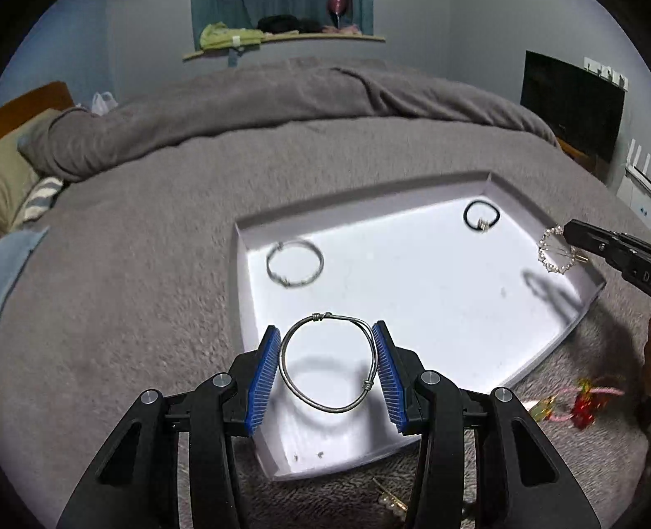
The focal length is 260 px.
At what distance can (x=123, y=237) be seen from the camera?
249 millimetres

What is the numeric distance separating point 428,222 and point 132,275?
30.0cm

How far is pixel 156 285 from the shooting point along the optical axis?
19.3 cm

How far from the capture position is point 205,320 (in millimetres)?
169

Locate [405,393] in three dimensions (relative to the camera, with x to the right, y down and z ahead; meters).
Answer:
(0.025, 0.040, 0.068)

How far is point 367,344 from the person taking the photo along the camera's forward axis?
155 millimetres

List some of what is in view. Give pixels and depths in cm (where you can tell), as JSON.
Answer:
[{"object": "pearl pin", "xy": [391, 499]}, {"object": "white shallow tray", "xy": [361, 196], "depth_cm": 22.2}, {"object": "black hair tie", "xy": [481, 217]}, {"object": "silver wire bangle", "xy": [371, 346]}]

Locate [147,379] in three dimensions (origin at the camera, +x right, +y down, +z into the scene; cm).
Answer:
(-12.5, 8.0, 13.4)

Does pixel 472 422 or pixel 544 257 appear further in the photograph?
pixel 544 257

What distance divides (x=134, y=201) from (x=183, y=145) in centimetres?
21.2

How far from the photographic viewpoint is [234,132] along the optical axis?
47.2 centimetres

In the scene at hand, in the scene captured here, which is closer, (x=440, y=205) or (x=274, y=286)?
(x=274, y=286)

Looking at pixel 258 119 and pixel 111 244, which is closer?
pixel 111 244

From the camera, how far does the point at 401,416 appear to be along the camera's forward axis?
0.062 metres

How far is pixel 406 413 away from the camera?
0.061 m

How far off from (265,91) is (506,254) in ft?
1.855

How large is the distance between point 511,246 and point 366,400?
7.92 inches

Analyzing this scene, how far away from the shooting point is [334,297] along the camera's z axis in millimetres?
182
